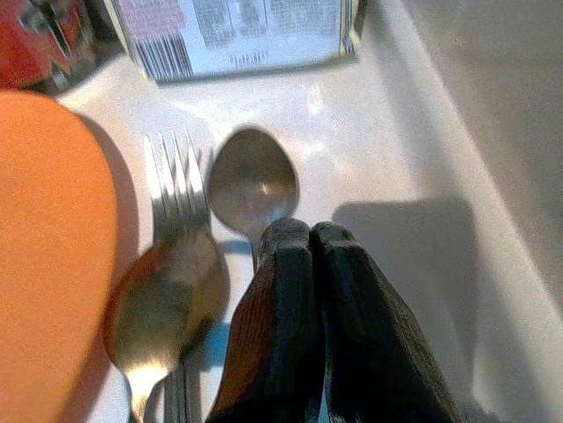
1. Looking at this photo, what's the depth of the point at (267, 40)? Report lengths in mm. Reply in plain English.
The point at (267, 40) sits 197 mm from the camera.
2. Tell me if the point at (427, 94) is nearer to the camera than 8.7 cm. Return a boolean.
False
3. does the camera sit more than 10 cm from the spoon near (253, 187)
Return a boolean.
True
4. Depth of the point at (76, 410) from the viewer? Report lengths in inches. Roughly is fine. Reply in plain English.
In this image, the depth of the point at (76, 410) is roughly 4 in.
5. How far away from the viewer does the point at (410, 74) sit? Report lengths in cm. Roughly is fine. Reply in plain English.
Looking through the camera, the point at (410, 74) is about 17 cm away.
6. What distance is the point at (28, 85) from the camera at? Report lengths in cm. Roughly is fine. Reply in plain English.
In this image, the depth of the point at (28, 85) is roughly 21 cm.
